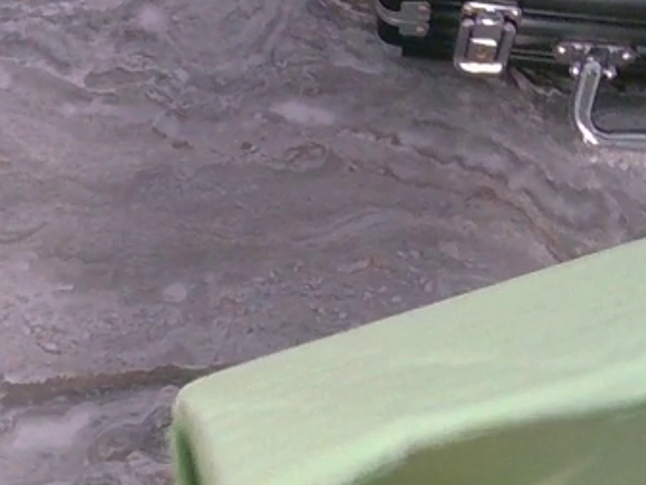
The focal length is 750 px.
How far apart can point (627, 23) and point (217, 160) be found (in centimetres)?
19.5

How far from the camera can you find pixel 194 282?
0.344 metres

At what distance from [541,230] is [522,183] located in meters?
0.026

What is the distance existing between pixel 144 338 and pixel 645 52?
0.261 metres

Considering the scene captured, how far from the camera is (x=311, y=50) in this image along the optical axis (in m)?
0.406

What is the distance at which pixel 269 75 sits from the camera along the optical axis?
15.73 inches

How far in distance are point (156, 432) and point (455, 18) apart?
0.754 ft

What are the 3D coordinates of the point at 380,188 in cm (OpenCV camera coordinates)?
(2.7, -2.5, 36.5)

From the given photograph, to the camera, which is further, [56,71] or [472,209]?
[56,71]

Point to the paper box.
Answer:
(549,376)

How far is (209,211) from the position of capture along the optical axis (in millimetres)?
362

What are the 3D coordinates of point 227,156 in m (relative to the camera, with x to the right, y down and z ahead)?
(-0.048, -0.043, 0.376)

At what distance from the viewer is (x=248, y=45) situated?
41.0 centimetres

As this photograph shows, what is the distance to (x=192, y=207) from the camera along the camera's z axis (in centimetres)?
36.3

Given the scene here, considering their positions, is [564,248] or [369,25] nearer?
[564,248]

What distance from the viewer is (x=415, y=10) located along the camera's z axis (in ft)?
1.180

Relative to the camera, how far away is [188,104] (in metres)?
0.393

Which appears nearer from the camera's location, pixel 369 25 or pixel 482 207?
pixel 482 207
